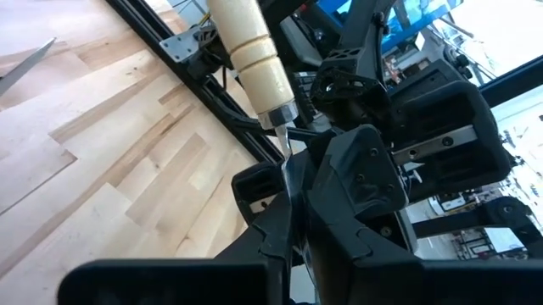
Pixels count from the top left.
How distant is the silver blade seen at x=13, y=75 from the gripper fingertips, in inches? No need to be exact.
around 16 in
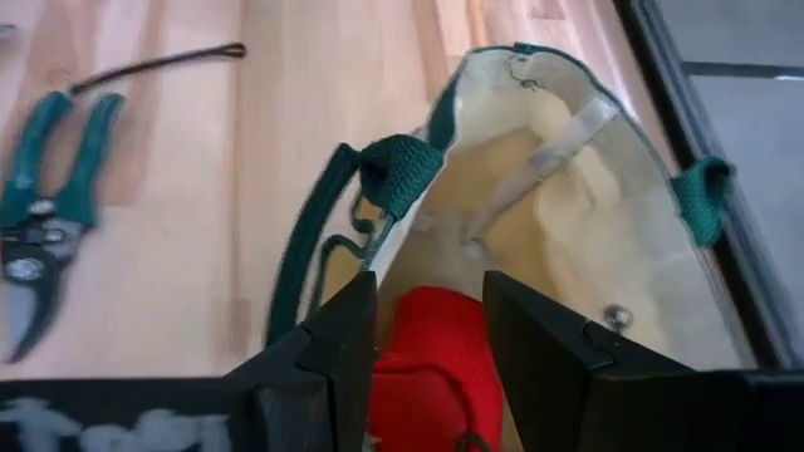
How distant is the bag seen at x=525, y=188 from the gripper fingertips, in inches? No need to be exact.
around 4 in
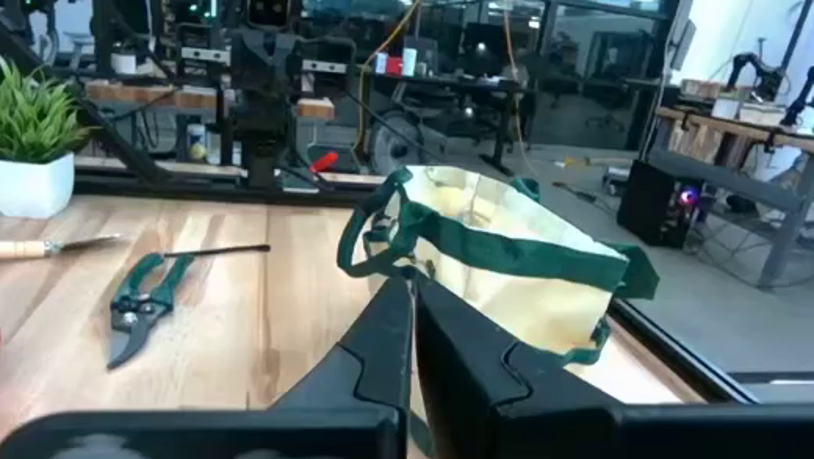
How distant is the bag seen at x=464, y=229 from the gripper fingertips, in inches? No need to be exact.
around 6 in
